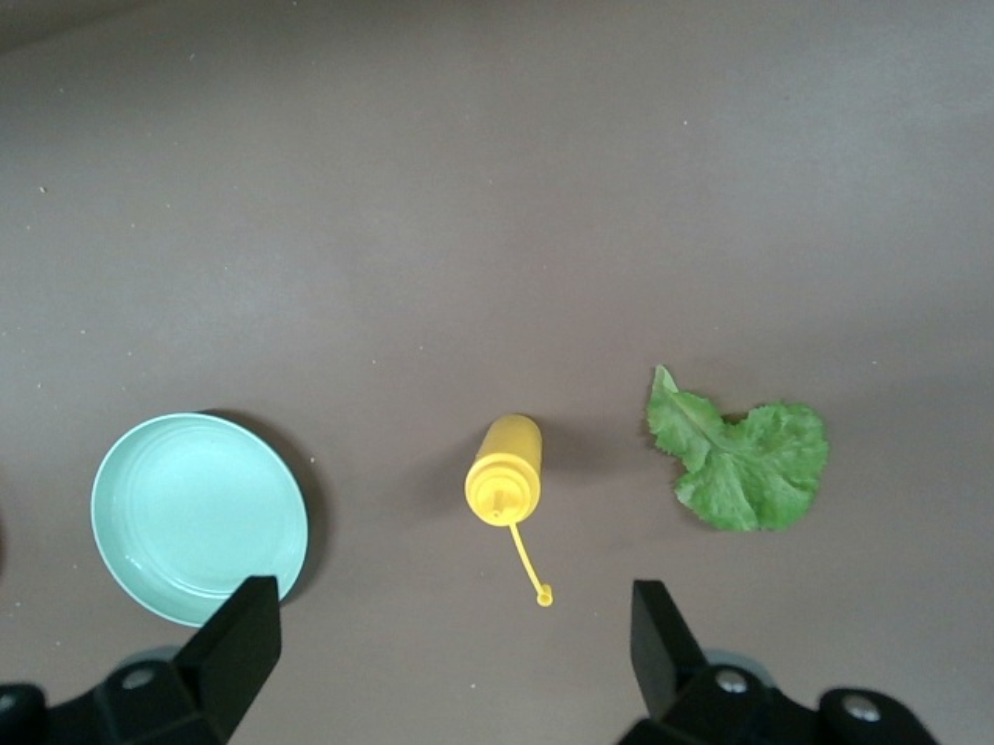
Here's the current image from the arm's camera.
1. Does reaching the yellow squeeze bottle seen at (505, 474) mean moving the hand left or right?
Right.
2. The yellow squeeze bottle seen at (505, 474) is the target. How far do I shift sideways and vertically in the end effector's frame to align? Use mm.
Right 16 mm; down 24 mm.
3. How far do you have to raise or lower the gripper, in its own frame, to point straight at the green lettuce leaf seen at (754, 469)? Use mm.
Down 56 mm.
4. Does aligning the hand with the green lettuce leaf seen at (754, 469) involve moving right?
Yes.
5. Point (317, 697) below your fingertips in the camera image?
Yes.
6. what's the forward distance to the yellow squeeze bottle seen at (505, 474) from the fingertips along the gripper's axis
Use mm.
203 mm.
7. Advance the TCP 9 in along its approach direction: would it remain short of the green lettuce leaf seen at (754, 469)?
Yes.
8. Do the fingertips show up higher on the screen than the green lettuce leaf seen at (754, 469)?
No.
